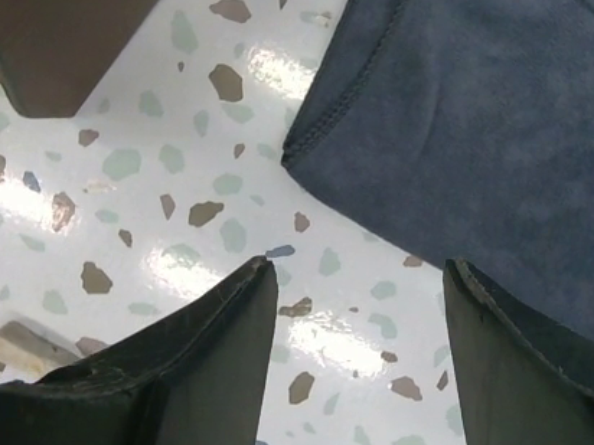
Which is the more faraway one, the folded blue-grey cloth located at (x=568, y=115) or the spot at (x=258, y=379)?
folded blue-grey cloth located at (x=568, y=115)
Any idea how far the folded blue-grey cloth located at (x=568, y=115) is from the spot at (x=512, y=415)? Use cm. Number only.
26.0
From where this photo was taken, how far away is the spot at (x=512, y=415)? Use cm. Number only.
7.9
